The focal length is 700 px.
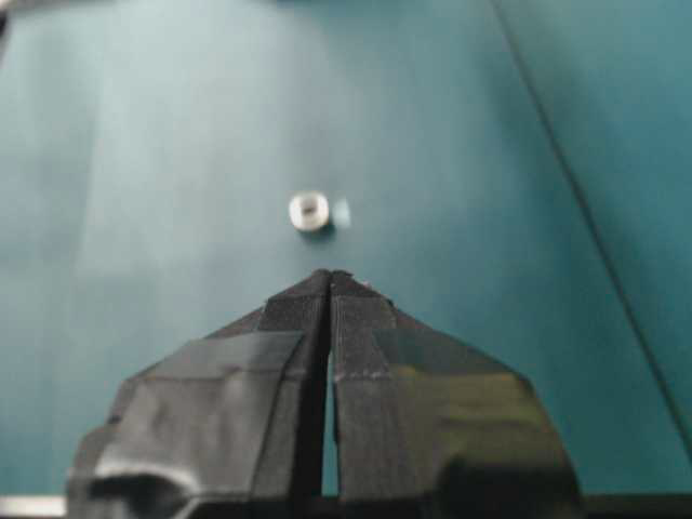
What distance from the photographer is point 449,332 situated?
1.321 ft

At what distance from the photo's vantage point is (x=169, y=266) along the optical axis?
46.3 centimetres

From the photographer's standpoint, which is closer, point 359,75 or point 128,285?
point 128,285

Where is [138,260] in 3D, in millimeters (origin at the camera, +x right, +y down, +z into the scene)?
(-135, -6, 470)

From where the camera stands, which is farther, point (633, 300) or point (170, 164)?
point (170, 164)

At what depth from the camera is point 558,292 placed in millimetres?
410

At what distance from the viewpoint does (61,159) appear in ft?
1.778

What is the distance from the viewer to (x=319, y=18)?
23.72 inches

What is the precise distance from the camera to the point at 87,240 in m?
0.487

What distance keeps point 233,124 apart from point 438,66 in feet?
0.540

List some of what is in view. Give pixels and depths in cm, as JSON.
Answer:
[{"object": "washer", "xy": [308, 211], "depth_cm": 47.1}]

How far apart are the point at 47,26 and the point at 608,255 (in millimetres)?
540

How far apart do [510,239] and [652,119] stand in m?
0.144

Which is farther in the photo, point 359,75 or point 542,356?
point 359,75

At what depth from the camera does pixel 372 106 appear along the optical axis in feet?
1.730

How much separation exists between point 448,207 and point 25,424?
29.0 cm

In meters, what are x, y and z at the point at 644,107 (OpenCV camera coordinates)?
(0.211, -0.113, 0.488)

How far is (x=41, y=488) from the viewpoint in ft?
1.256
